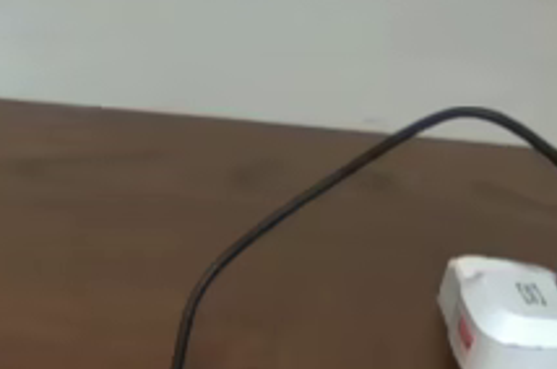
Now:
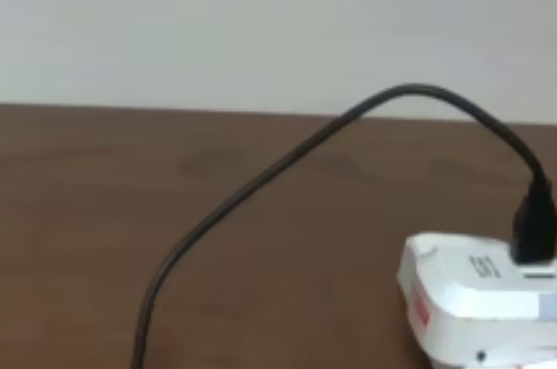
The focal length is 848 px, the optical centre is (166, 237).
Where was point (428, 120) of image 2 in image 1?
[480, 143]
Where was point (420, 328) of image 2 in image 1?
[461, 351]
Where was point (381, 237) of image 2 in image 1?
[420, 257]
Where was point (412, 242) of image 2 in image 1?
[455, 265]
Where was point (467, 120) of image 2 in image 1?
[521, 145]
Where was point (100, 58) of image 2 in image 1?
[146, 63]
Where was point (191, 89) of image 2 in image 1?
[234, 98]
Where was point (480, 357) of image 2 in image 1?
out of view
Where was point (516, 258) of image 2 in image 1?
out of view
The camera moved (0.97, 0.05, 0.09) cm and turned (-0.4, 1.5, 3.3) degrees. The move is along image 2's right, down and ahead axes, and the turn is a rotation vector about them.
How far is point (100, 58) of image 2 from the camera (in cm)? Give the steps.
Match in image 1: (146, 63)
Lens distortion: small
Without the rotation = (146, 63) rotated by (0.4, -1.5, -3.3) degrees = (114, 59)
Parallax in x = 114 − 100 = 14 px
Pixels from centre = 114 − 166 = -52 px
Depth = (focal length × move right − pixels from centre × move ahead) / parallax = (848 × 0.97 − (-52) × 0.09) / 14 = (822.56 − (-4.68)) / 14 = 827.24 / 14 = 59.1 cm
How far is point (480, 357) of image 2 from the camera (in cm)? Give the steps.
Match in image 1: out of view, so can't triangulate
Depth ≈ 32.9 cm
